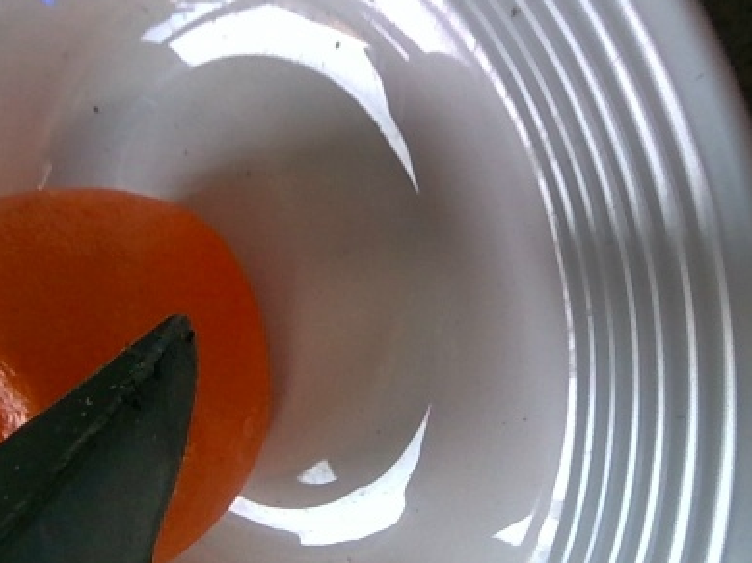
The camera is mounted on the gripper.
Prompt: In the left-right direction, how far is the orange from the fingers?
Response: 7.5 centimetres left

Prompt: Along the approach axis only, how far from the fingertips to the orange?
Response: 1.8 centimetres

